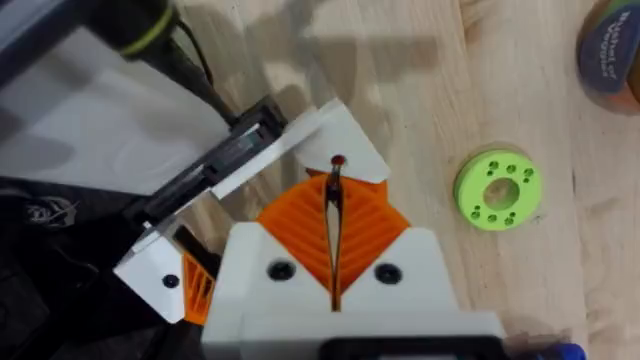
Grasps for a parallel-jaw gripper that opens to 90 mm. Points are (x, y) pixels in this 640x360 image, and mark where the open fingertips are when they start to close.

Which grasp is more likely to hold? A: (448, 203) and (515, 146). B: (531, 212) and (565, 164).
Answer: A

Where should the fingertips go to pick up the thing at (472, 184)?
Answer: [[493, 188], [528, 148]]

